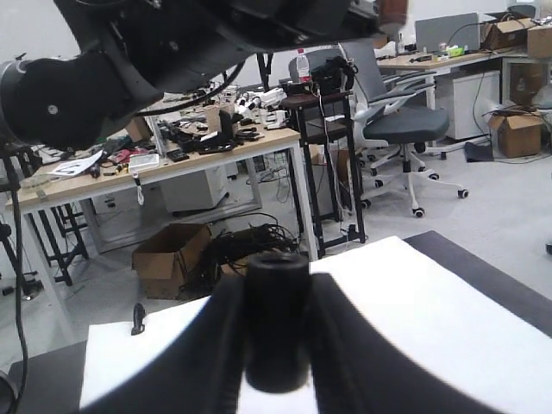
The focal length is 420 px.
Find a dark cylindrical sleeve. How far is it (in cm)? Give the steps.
Pixel: (276, 345)
Opposite edges: (277, 252), (277, 393)
Span in the image = 393 - 252 = 141 px
Physical span ~ 3.4 cm
Depth = focal length * physical span / span in the image = 420 * 3.4 / 141 = 10.1 cm
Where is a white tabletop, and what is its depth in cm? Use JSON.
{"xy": [448, 301], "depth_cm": 64.0}
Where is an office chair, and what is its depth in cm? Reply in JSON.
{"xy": [406, 129], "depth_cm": 252.7}
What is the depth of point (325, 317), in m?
0.093
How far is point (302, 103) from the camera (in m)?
2.067
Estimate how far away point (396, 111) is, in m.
2.953
